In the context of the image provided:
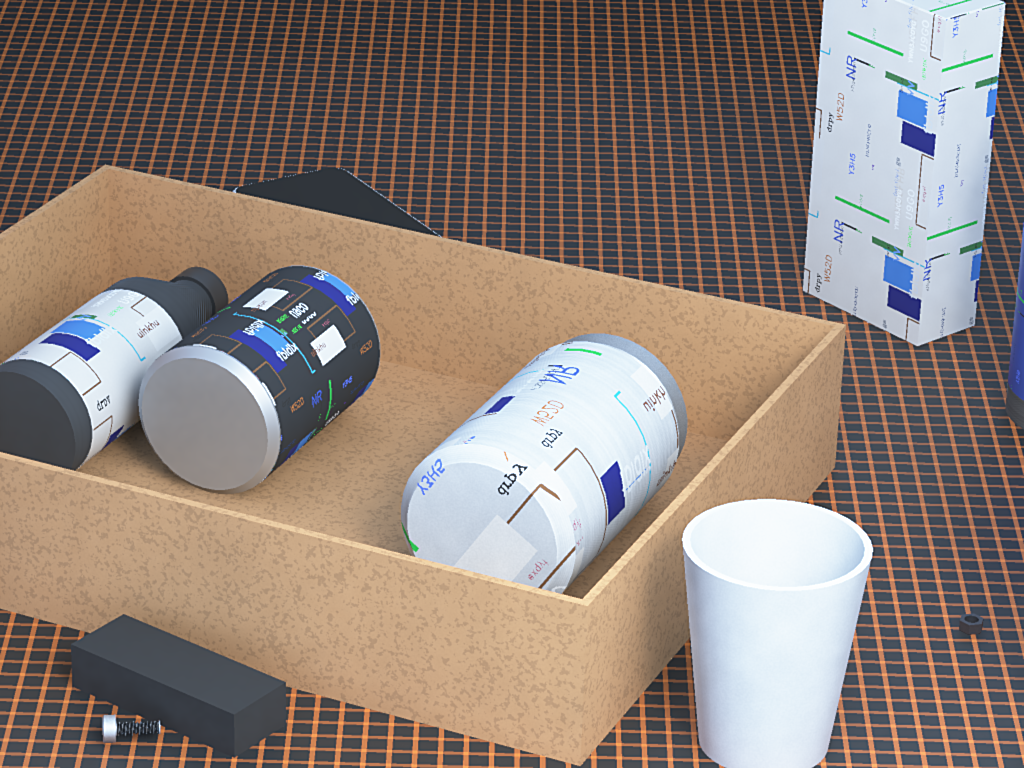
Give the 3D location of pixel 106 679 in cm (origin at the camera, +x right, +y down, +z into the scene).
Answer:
(-16.9, 12.3, 149.6)

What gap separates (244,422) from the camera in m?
1.635

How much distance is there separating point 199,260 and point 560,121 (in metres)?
0.347

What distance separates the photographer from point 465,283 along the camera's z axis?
5.764ft

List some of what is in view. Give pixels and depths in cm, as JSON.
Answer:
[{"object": "box", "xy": [903, 161], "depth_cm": 180.7}, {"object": "bolt", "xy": [125, 728], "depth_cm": 147.0}]

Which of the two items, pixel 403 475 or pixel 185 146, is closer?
pixel 403 475

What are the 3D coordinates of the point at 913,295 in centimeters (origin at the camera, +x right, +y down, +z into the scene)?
(20.4, -4.5, 182.8)

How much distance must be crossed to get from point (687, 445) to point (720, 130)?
413 millimetres

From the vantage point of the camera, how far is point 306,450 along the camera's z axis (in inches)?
67.15

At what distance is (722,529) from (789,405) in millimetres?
163

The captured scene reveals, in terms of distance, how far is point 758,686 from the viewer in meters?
1.440

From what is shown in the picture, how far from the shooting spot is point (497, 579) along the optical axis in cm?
145.2

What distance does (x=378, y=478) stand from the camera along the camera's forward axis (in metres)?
1.682

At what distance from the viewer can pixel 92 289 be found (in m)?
1.833

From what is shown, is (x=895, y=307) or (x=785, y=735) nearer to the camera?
(x=785, y=735)

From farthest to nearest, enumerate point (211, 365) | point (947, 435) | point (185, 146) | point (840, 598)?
point (185, 146) > point (947, 435) > point (211, 365) > point (840, 598)

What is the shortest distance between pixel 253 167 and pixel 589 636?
64.5 centimetres

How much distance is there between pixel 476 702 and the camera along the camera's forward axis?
1477 mm
